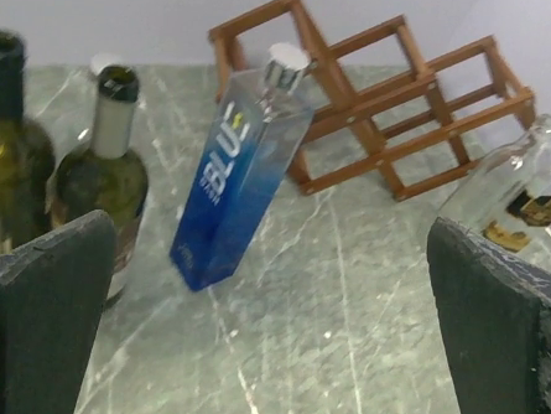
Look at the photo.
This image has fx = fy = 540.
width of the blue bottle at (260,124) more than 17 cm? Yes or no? no
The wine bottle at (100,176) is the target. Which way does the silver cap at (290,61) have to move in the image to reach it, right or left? left
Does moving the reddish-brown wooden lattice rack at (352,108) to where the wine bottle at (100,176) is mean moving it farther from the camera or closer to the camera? closer
